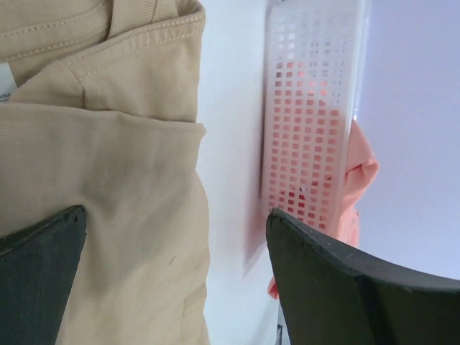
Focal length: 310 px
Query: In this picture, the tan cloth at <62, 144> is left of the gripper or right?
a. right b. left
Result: b.
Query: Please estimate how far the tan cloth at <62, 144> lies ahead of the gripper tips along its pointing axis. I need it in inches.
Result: 0.3 inches.
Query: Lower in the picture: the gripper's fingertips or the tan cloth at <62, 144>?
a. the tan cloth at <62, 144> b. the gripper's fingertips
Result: b.
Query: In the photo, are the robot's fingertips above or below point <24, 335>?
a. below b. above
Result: b.
